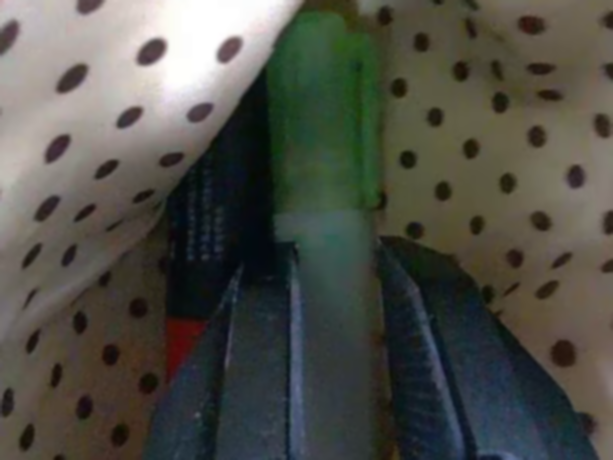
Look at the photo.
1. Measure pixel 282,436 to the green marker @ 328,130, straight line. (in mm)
54 millimeters
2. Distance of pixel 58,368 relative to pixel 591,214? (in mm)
87 millimeters
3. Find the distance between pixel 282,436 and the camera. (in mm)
62 millimeters
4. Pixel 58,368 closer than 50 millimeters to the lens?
no
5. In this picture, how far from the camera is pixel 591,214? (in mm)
90 millimeters
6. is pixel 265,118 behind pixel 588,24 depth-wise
yes
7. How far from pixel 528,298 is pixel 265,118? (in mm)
53 millimeters
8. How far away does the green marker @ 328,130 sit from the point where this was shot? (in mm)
102 millimeters
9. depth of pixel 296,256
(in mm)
92 millimeters
